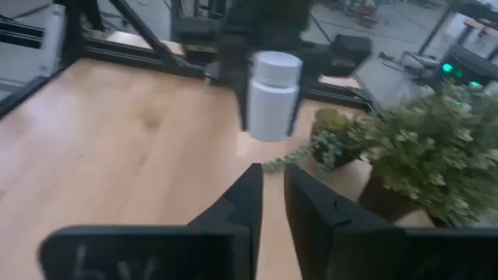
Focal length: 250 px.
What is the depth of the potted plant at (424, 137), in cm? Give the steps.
Physical span ≈ 13.4 cm
Endpoints: (424, 96), (424, 210)
Apparent span = 210 − 96 = 114 px
Depth = focal length × physical span / apparent span = 250 × 13.4 / 114 = 29.4 cm
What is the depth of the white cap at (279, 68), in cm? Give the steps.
Physical span ≈ 3.4 cm
Endpoints: (254, 66), (299, 71)
Apparent span = √((299 − 254)² + (71 − 66)²) = 45 px
Depth = focal length × physical span / apparent span = 250 × 3.4 / 45 = 18.9 cm
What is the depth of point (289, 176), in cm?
9.9
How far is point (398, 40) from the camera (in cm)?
404.4
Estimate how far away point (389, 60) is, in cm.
384.3
